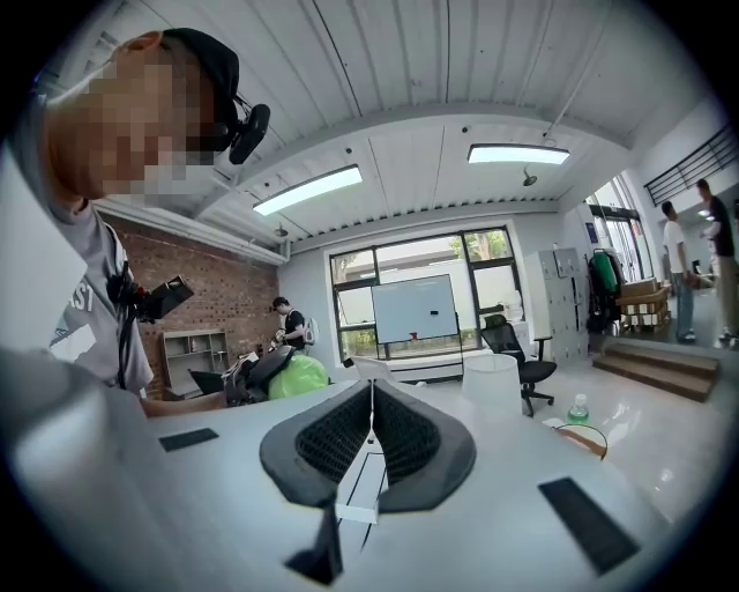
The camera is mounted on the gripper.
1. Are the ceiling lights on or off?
They are on.
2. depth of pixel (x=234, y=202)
1.79 metres
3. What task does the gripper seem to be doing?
It seems to be gripping or reaching for a small white box-shaped object on the table.
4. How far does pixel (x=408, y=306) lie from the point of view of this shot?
2.53 metres
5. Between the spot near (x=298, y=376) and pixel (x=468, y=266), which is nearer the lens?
the spot near (x=298, y=376)
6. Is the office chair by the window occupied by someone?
No, it is empty.
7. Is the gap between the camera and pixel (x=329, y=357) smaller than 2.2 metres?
no
